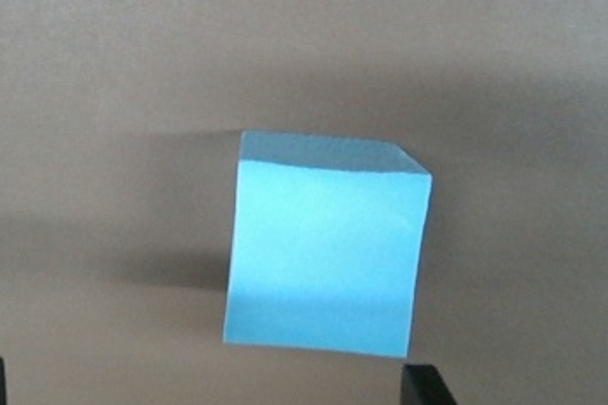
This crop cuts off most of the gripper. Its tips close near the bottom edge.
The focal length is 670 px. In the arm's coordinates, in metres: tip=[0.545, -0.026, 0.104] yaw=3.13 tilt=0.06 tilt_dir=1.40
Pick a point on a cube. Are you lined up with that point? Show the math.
Cube: at (323, 243)
Where the gripper would land: (222, 267)
Gap right in the picture ≈ 0.034 m
Gap up in the picture ≈ 0.026 m
Picture right, in the arm's axes = (cos(yaw), sin(yaw)) = (cos(3.13), sin(3.13)) = (-1.000, 0.012)
Picture up, in the arm's axes = (-sin(yaw), cos(yaw)) = (-0.012, -1.000)
Move = gap right * picture right + gap up * picture up = 0.034 * (-1.000, 0.012) + 0.026 * (-0.012, -1.000) = (-0.034, -0.026) m
Target = tip + move = (0.545, -0.026) + (-0.034, -0.026) = (0.511, -0.052) m
Length of the move = sqrt((-0.034)^2 + (-0.026)^2) = 0.043 m
Lined up (within 0.02 m)? 0.043 >= 0.02, so no
